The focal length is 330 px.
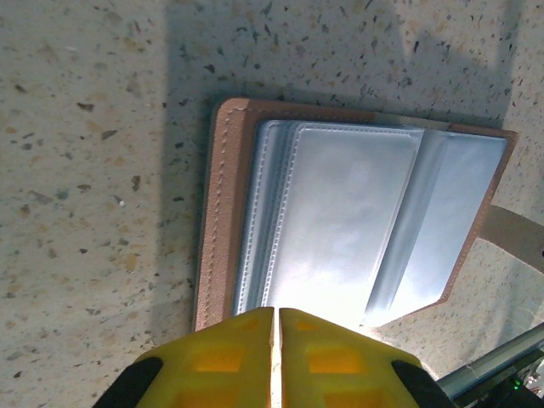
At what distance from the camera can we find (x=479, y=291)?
0.803 ft

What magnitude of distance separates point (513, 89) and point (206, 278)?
0.166 meters

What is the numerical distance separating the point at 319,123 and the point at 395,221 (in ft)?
0.208

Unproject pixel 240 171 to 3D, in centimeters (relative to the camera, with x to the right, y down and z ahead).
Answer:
(-0.9, -0.9, 9.4)

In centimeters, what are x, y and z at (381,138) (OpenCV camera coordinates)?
(3.6, -2.1, 10.9)

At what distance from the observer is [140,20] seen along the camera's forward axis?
73 millimetres

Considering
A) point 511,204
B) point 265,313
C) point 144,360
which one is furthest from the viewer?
point 511,204

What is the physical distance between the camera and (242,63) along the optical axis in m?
0.089

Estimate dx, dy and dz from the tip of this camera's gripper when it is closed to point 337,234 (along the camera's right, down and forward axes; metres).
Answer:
(0.022, -0.023, 0.025)

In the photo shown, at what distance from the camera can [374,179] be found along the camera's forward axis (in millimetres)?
115

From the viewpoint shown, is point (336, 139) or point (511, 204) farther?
point (511, 204)

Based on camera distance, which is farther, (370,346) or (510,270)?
(510,270)

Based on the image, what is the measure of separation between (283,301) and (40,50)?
3.90 inches

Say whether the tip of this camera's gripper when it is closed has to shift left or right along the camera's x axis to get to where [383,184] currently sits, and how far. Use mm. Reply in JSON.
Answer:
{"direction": "right", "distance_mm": 39}

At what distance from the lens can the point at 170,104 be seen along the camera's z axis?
8.4cm

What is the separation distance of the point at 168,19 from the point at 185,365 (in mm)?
75

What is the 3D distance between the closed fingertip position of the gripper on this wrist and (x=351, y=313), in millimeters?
63

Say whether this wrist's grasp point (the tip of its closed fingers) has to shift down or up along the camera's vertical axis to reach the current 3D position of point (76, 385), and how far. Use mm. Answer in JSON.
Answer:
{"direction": "down", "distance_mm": 24}

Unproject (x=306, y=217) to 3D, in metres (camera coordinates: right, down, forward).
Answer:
(0.011, 0.004, 0.107)

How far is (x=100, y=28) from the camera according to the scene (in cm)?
7.0

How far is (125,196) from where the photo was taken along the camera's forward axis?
8.8 centimetres

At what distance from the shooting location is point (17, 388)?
95 mm

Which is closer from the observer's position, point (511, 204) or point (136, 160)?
point (136, 160)

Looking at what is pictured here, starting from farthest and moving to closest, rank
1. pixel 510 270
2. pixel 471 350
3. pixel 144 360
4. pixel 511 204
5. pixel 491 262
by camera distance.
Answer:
1. pixel 471 350
2. pixel 510 270
3. pixel 491 262
4. pixel 511 204
5. pixel 144 360

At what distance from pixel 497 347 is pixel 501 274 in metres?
0.133

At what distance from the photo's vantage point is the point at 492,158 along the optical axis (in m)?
0.155

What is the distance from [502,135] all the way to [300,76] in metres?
0.116
